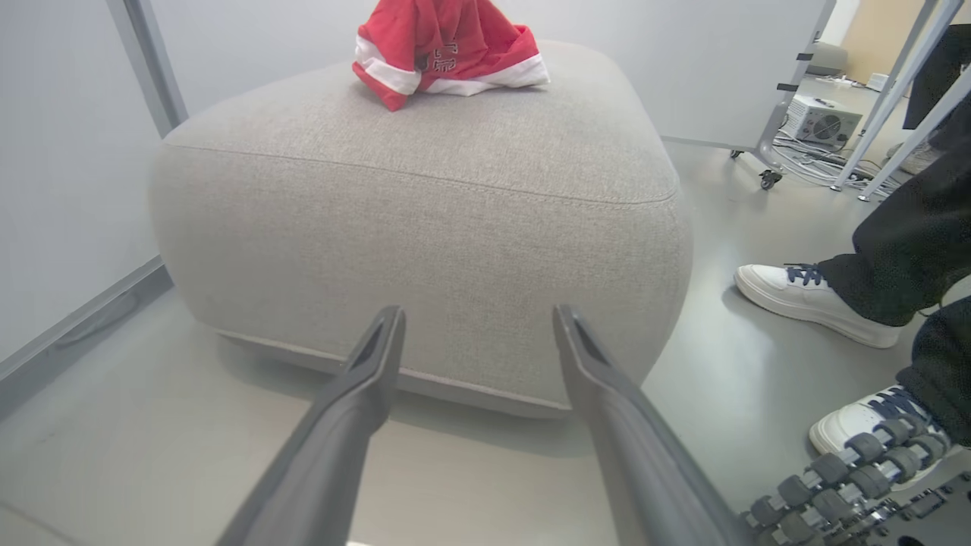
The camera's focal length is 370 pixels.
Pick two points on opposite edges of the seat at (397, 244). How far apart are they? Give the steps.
True span ≈ 49.5 cm
Endpoints: (168, 270), (688, 213)
Apparent span = sqrt((688 - 168)^2 + (270 - 213)^2) = 523 px
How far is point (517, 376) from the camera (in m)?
0.344
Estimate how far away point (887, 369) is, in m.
0.562
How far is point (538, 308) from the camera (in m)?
0.296
